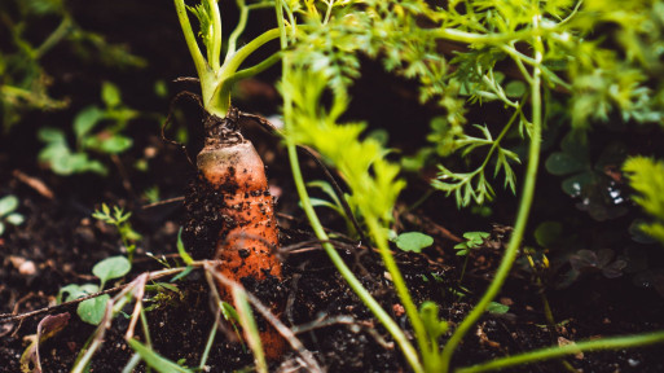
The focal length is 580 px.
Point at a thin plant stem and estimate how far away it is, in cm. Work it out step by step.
Position in the image: (400, 286)
Opposite edges: (370, 216), (427, 367)
Size in pixels = sqrt((427 - 370)^2 + (367 - 216)^2) = 161 px
Physical size: about 5.3 cm
Distance = focal length * physical size / size in pixels = 580 * 5.3 / 161 = 19.1 cm
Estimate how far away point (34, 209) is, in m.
0.38
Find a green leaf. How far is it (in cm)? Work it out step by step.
Position in the image: (413, 241)
Opposite edges: (395, 241), (432, 241)
Size in pixels = 432 - 395 = 37 px
Physical size: about 1.7 cm
Distance = focal length * physical size / size in pixels = 580 * 1.7 / 37 = 26.6 cm
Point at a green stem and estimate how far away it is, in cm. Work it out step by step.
Position in the image: (227, 71)
Opposite edges: (206, 109), (272, 29)
Size in pixels = sqrt((272 - 206)^2 + (109 - 29)^2) = 104 px
Physical size: about 4.2 cm
Distance = focal length * physical size / size in pixels = 580 * 4.2 / 104 = 23.4 cm
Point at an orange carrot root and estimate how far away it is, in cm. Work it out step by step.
Position in the image: (234, 214)
Opposite edges: (214, 118), (268, 356)
Size in pixels = sqrt((268 - 214)^2 + (356 - 118)^2) = 244 px
Physical size: about 10.1 cm
Distance = focal length * physical size / size in pixels = 580 * 10.1 / 244 = 24.0 cm
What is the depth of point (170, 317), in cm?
24.6
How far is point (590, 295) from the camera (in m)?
0.26
